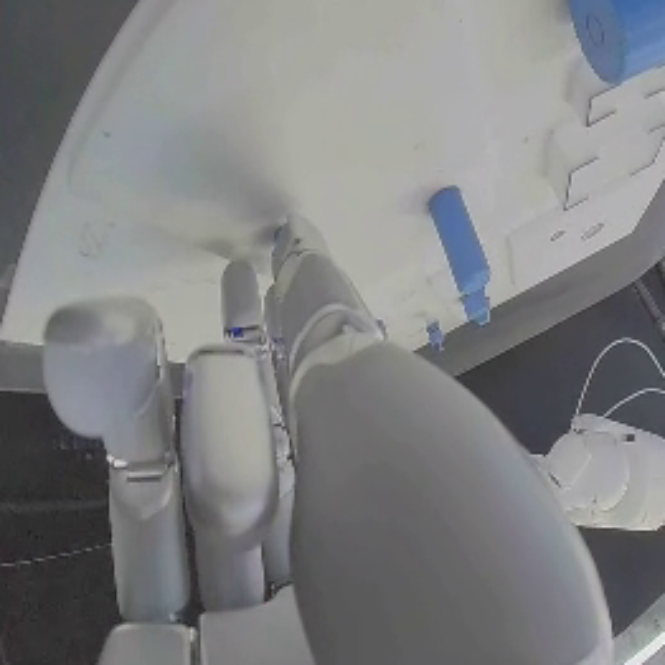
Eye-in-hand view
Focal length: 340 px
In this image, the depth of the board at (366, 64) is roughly 102 mm.
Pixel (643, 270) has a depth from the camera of 537 mm.
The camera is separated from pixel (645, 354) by 583 mm.
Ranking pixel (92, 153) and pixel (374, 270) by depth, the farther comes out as pixel (374, 270).
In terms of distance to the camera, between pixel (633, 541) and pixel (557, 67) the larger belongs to pixel (633, 541).
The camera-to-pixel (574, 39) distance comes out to 95 mm.
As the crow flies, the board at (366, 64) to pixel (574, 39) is 85 mm.
